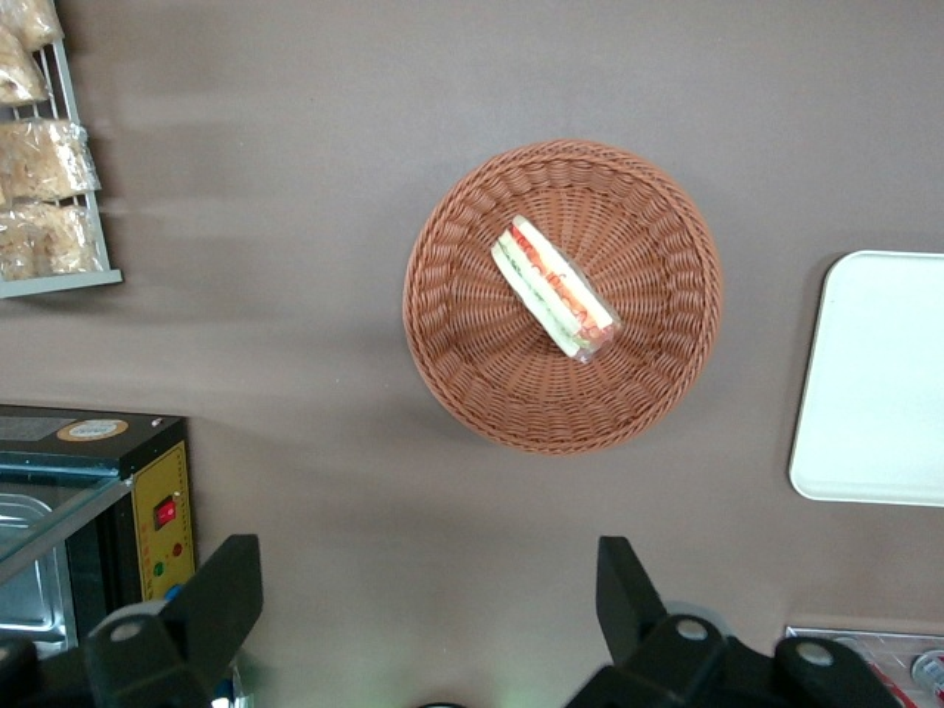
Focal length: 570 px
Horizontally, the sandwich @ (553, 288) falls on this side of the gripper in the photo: right
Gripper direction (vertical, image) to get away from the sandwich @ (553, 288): down.
